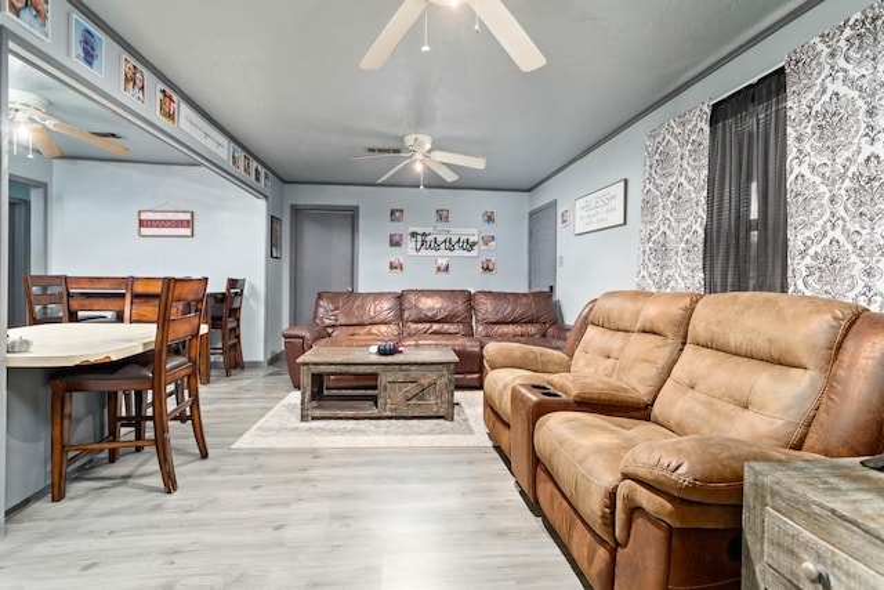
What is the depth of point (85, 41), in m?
2.22
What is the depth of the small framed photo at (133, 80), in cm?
258.6
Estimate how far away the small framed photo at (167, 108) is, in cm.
295.9
